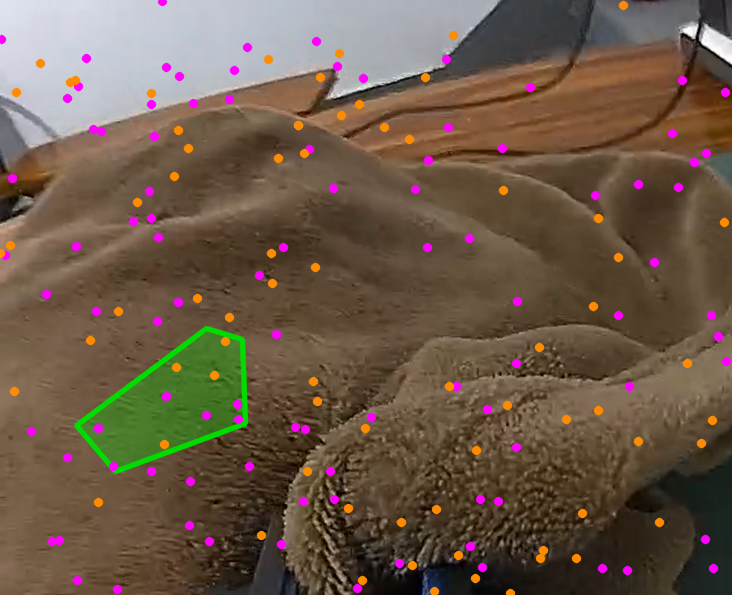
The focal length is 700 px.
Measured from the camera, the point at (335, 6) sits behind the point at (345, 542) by 163 centimeters.
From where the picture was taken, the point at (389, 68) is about 184 centimeters away.
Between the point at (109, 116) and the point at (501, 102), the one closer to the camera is the point at (501, 102).
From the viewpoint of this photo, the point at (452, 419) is 11 centimeters away.
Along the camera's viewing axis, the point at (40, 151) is 186 centimeters out.
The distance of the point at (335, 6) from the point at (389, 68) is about 23 centimeters.
